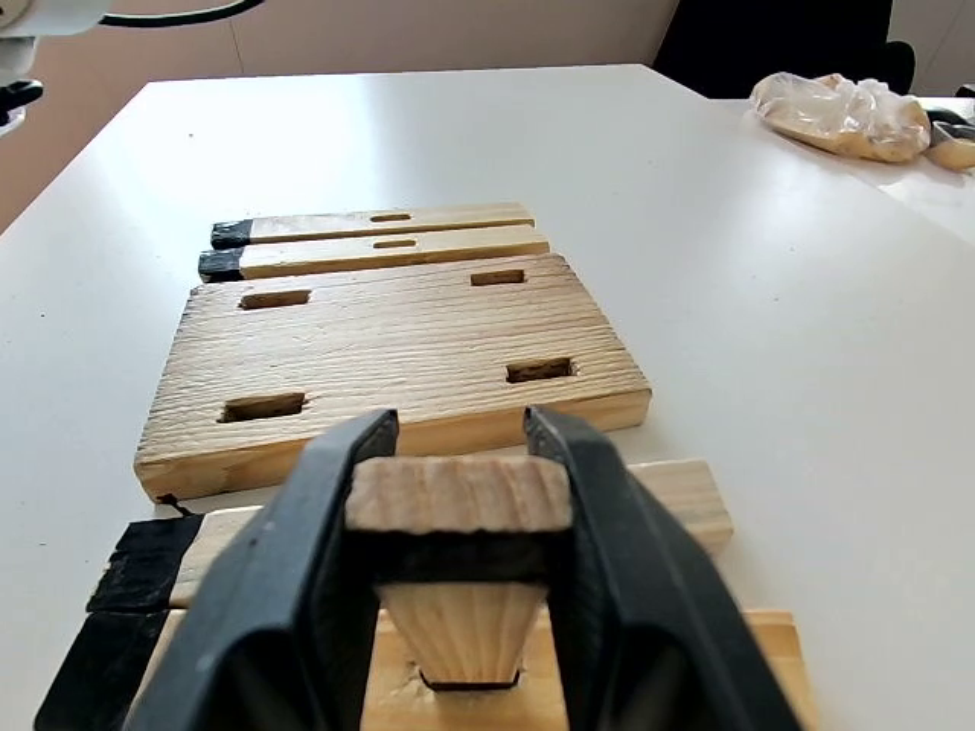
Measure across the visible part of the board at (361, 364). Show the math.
Real size ≈ 20.6 cm
Edges: (156, 398), (607, 324)
Size in the image = √((607 − 156)² + (398 − 324)²) = 457 px
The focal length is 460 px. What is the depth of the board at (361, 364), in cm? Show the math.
Distance = focal length × real size ÷ size in the image = 460 × 20.6 ÷ 457 = 20.7 cm
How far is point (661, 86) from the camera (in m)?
0.627
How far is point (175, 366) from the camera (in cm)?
20.3
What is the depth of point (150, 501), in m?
0.185
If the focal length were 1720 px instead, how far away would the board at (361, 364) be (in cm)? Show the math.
Distance = focal length × real size ÷ size in the image = 1720 × 20.6 ÷ 457 = 77.5 cm
